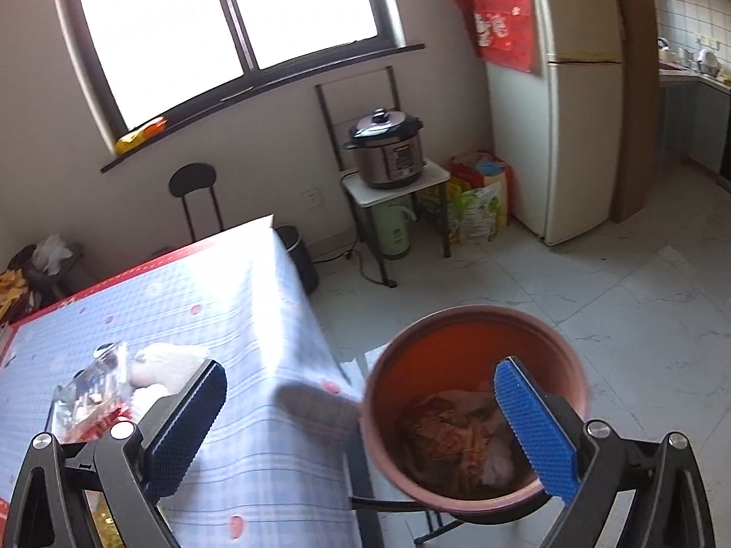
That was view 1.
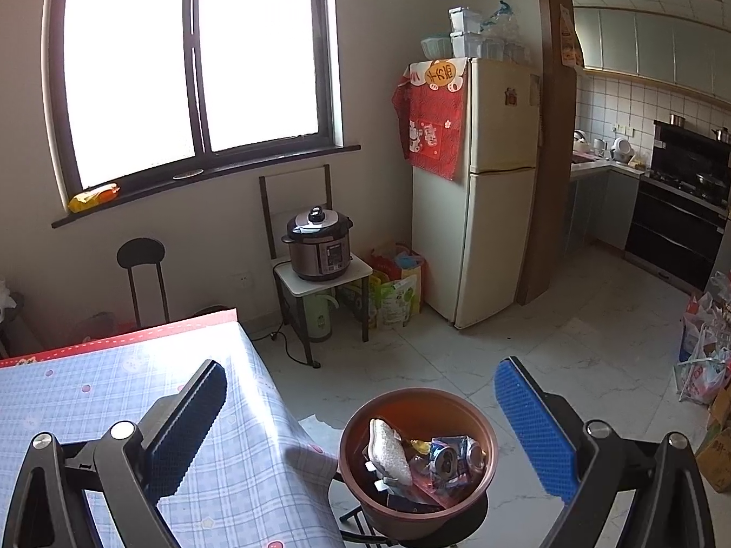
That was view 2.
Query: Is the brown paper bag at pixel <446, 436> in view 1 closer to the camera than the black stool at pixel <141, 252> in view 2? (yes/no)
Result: Yes.
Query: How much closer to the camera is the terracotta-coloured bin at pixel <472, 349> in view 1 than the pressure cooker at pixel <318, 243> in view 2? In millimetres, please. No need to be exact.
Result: 932
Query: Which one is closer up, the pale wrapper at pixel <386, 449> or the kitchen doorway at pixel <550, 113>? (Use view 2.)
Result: pale wrapper
